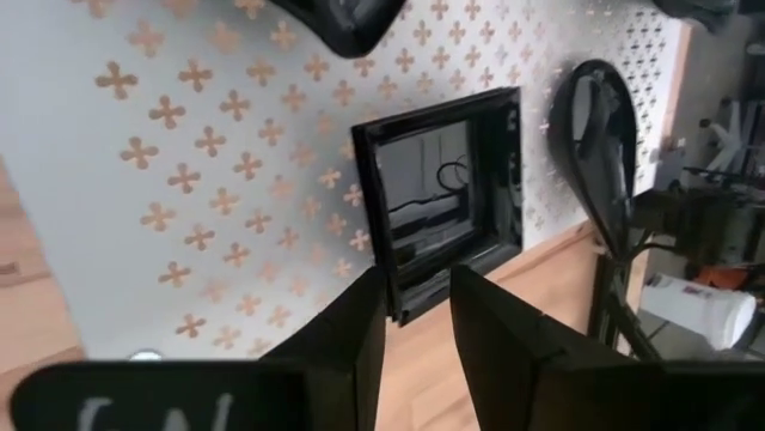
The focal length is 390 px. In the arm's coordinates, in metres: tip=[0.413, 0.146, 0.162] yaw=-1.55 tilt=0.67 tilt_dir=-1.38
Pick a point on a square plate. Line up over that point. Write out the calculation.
Square plate: pixel (441, 200)
Where the gripper would land: (359, 258)
Gap right in the image ≈ 0.030 m
Gap up in the image ≈ 0.017 m
Image right, in the arm's axes = (cos(yaw), sin(yaw)) = (cos(-1.55), sin(-1.55)) = (0.021, -1.000)
Image up, in the arm's axes = (-sin(yaw), cos(yaw)) = (1.000, 0.021)
Move = gap right * image right + gap up * image up = 0.030 * (0.021, -1.000) + 0.017 * (1.000, 0.021) = (0.018, -0.030) m
Target = tip + move = (0.413, 0.146) + (0.018, -0.030) = (0.431, 0.116) m
Distance to move = sqrt(0.018^2 + (-0.030)^2) = 0.035 m
Already lined up (within 0.02 m)? 0.035 >= 0.02, so no
